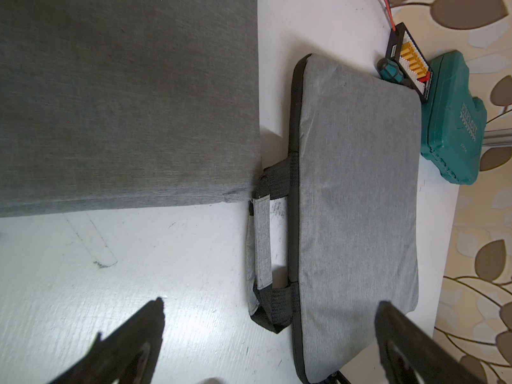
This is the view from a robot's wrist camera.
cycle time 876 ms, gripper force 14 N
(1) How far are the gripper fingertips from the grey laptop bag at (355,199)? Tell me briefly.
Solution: The separation between the fingertips and the grey laptop bag at (355,199) measures 237 mm.
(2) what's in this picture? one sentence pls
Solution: A grey fabric bag with dark trim and a carry handle lies on a white surface beside a larger piece of grey fabric, with a teal case behind it.
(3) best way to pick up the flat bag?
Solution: Close the gripper around its handle strap and lift slowly, since the load inside may shift.
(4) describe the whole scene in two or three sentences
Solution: A flat grey bag with a dark edge and handle sits on a glossy white surface, next to a larger grey fabric item at the upper left. A teal plastic case and a small holder with yellow pieces are by the patterned wall on the right. Dark gripper fingers show at the bottom of the view.
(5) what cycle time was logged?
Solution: The logged cycle time was 876 ms.
